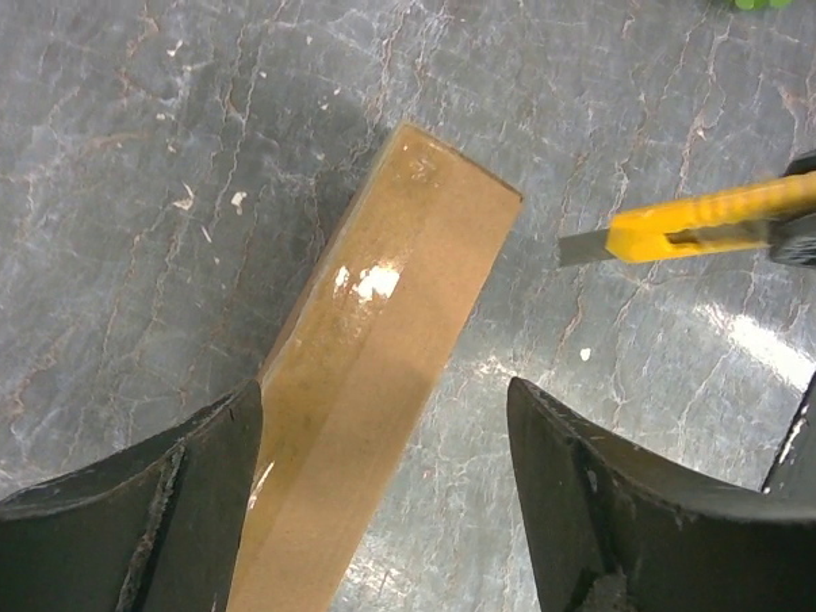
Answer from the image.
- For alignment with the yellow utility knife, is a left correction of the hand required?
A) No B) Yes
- A
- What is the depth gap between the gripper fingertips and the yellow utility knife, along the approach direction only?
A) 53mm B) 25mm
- B
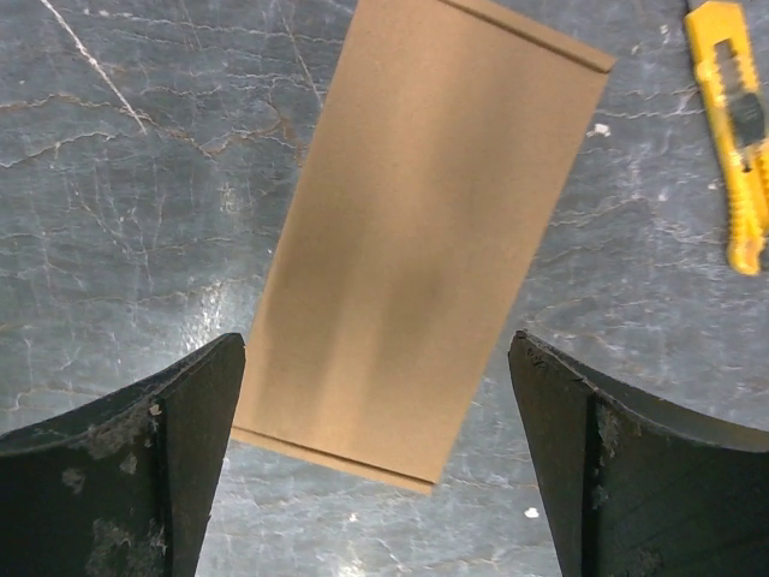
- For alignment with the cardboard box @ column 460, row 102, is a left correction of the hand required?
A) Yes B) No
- B
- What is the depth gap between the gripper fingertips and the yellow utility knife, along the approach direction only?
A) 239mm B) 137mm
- B
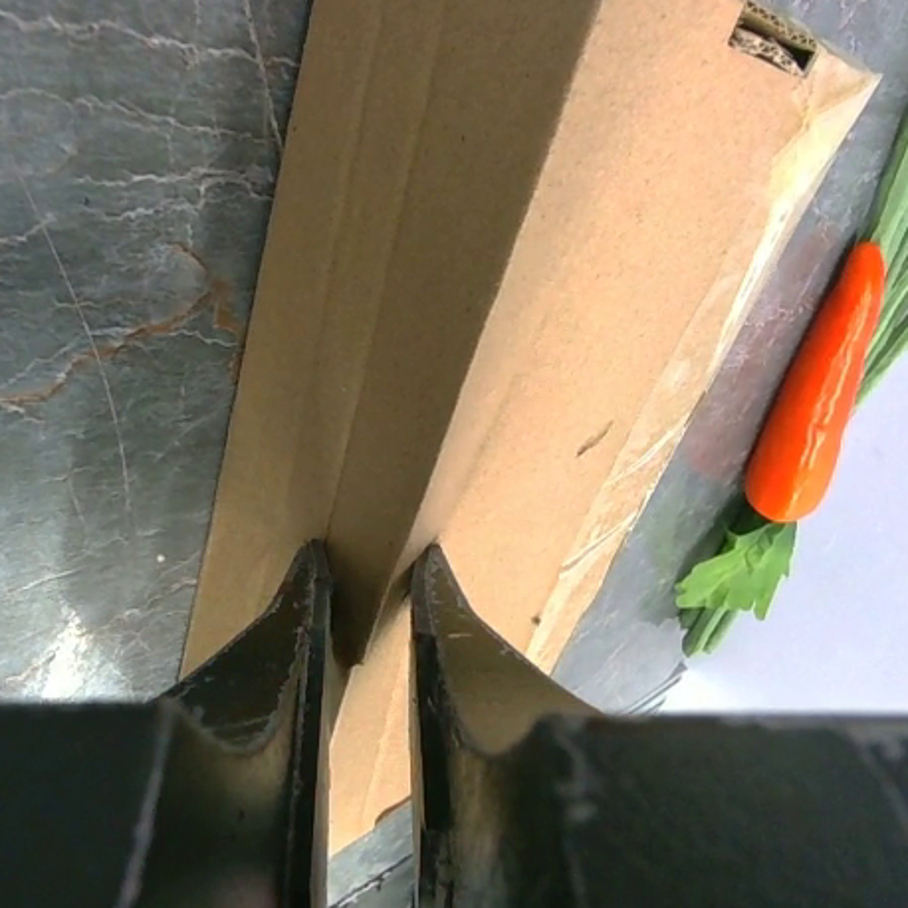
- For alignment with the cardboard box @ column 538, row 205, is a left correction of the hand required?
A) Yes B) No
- B
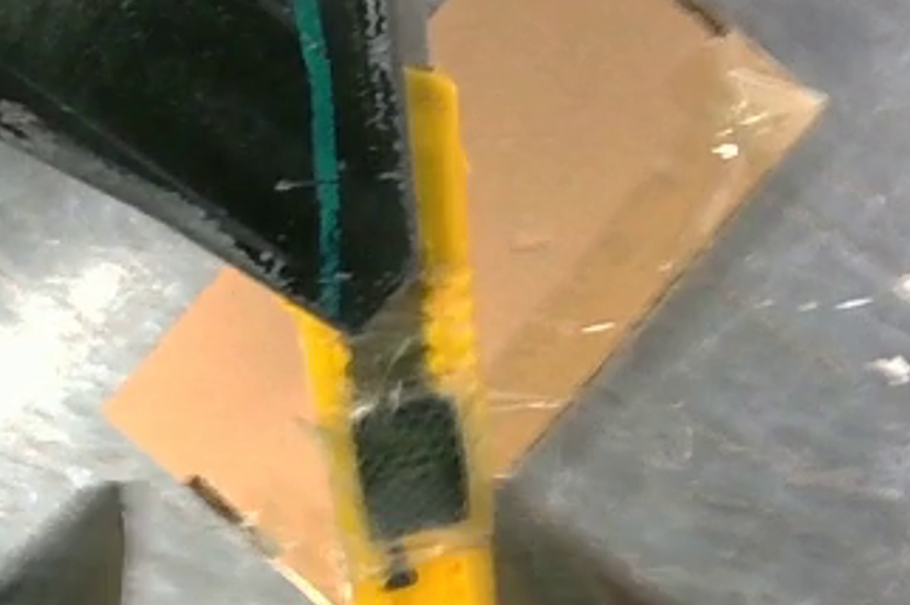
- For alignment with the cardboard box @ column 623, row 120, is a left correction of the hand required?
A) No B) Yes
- A
